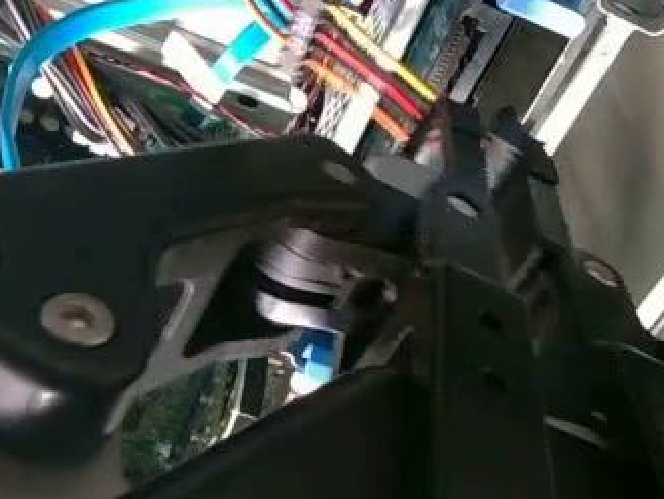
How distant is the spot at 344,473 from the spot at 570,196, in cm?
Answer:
23.3
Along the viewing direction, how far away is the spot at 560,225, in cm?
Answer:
13.0
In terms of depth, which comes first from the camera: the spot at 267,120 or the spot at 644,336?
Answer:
spot at 644,336
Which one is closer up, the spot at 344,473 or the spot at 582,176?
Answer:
spot at 344,473
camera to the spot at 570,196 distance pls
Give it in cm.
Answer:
28.7
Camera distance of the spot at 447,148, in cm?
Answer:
13.2
